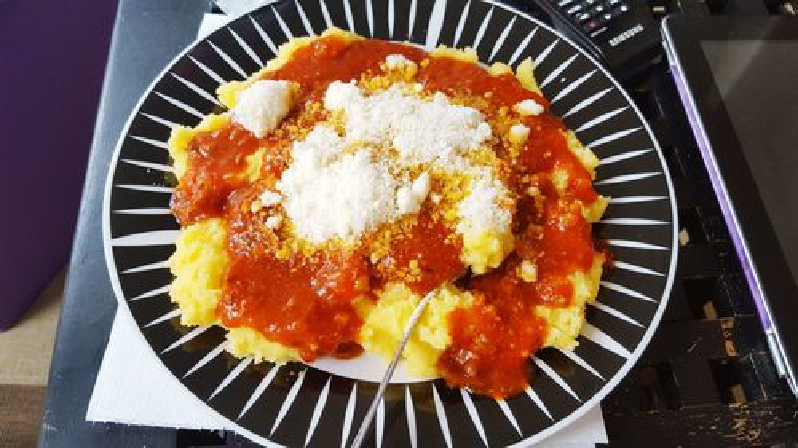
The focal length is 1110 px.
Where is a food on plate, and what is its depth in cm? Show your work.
Pixel: (387, 211)
Edges: (179, 182), (594, 243)
Span in pixels = sqrt((594 - 179)^2 + (243 - 182)^2) = 419 px
Actual span: about 19.3 cm
Distance = focal length * actual span / span in pixels = 1110 * 19.3 / 419 = 51.1 cm
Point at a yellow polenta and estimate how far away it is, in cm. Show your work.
Pixel: (395, 297)
Edges: (177, 239), (599, 275)
Span in pixels = sqrt((599 - 177)^2 + (275 - 239)^2) = 424 px
Actual span: about 18.8 cm
Distance = focal length * actual span / span in pixels = 1110 * 18.8 / 424 = 49.2 cm
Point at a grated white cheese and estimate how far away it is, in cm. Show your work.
Pixel: (379, 176)
Edges: (281, 179), (490, 137)
Span in pixels = sqrt((490 - 281)^2 + (179 - 137)^2) = 213 px
Actual span: about 9.9 cm
Distance = focal length * actual span / span in pixels = 1110 * 9.9 / 213 = 51.6 cm
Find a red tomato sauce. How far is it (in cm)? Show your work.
Pixel: (428, 244)
Edges: (176, 200), (591, 260)
Span in pixels = sqrt((591 - 176)^2 + (260 - 200)^2) = 419 px
Actual span: about 19.0 cm
Distance = focal length * actual span / span in pixels = 1110 * 19.0 / 419 = 50.3 cm
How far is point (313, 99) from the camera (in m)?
0.548
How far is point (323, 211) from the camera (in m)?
0.504
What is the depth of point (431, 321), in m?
0.492
